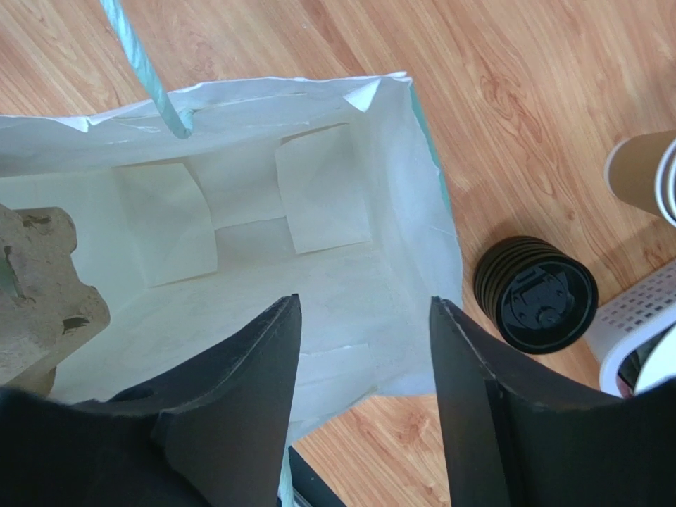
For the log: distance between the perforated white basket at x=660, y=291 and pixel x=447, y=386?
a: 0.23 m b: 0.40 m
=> b
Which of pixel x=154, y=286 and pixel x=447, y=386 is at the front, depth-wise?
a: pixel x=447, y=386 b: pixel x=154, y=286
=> a
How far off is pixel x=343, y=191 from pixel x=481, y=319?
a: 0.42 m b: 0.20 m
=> b
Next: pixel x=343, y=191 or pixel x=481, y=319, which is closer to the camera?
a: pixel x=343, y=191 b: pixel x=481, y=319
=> a
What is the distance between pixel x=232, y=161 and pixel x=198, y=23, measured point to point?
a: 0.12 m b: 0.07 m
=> a
